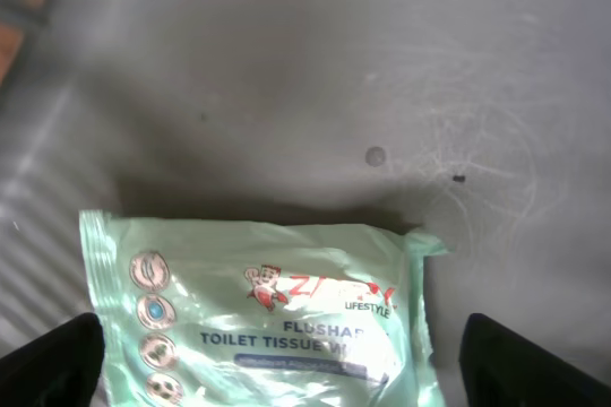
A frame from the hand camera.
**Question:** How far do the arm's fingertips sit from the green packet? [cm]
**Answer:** approx. 2.1cm

